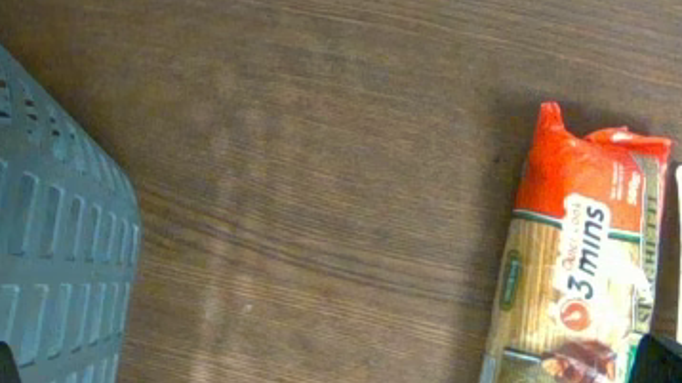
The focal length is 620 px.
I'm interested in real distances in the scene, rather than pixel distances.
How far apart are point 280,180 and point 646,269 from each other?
21.5 cm

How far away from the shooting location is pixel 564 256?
33.5cm

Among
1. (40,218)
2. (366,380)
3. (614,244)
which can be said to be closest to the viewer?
(40,218)

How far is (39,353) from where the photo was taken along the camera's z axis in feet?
0.760

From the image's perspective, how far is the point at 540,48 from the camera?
0.399m

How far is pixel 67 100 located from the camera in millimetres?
401

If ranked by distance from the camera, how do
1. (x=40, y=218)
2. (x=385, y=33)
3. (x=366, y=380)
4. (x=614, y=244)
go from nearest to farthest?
1. (x=40, y=218)
2. (x=614, y=244)
3. (x=366, y=380)
4. (x=385, y=33)

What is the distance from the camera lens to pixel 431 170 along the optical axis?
1.271 feet

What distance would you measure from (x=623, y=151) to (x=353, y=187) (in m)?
0.158

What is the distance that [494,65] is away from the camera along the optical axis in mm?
398

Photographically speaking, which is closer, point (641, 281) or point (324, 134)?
point (641, 281)

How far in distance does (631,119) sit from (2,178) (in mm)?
354

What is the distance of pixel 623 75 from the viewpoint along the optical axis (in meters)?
0.395

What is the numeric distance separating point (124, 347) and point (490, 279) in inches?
8.77

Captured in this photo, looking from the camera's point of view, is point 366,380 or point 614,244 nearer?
point 614,244

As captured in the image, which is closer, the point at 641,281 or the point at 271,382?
the point at 641,281

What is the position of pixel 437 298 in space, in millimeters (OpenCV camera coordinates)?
(57, 63, 374)

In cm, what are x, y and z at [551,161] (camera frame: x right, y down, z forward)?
(11.7, -1.7, 34.4)

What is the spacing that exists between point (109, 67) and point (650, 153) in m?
0.344

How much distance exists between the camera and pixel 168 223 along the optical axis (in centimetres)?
38.6

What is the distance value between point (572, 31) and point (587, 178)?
11.8 centimetres

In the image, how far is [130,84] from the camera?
15.82 inches

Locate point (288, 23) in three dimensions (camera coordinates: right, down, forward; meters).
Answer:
(-0.035, -0.112, 0.406)
